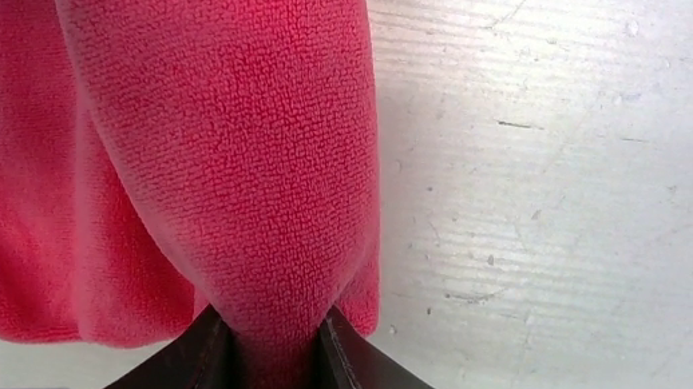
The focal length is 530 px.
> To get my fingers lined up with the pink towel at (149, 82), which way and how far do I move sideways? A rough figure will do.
left: 26 mm
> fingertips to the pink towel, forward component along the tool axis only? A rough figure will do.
15 mm
